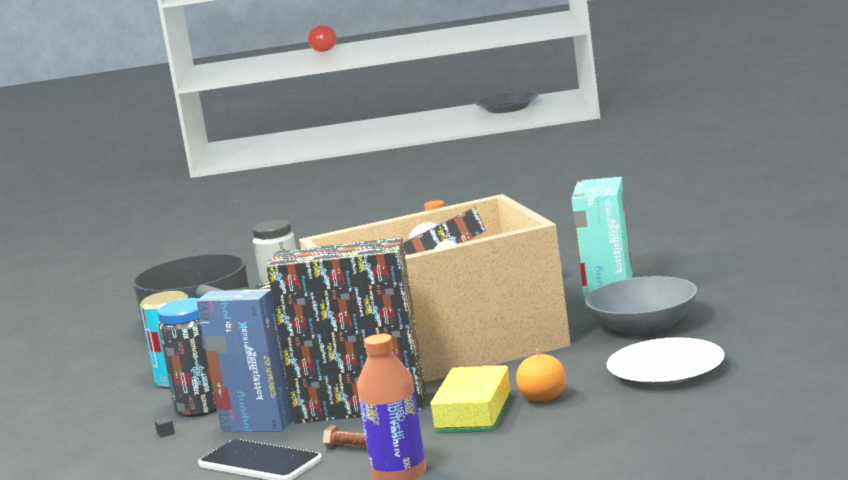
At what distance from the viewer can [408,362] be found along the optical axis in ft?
6.613

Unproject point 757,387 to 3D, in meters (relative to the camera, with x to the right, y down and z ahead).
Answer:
(0.399, 0.177, 1.954)

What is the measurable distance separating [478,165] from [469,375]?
125.6 cm

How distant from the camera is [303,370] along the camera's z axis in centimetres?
203.0

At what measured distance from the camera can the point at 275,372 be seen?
2020mm

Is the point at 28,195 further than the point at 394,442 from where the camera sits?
Yes

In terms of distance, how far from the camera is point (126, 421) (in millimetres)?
2146

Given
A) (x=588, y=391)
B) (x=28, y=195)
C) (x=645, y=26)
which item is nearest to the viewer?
(x=588, y=391)

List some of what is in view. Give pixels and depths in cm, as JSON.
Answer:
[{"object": "phone", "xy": [260, 460], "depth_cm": 193.5}, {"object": "box", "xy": [601, 232], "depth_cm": 227.9}]

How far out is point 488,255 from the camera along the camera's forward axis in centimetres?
211.5

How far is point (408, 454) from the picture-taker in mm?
1831

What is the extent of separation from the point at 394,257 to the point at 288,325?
161 millimetres

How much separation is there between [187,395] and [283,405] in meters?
0.150

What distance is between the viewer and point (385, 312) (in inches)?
78.72

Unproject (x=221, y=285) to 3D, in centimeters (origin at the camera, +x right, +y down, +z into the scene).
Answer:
(-29.6, 6.6, 238.2)

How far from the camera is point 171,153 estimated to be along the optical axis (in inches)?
148.32

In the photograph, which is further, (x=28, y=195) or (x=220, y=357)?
(x=28, y=195)

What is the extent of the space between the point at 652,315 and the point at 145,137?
2.136 metres
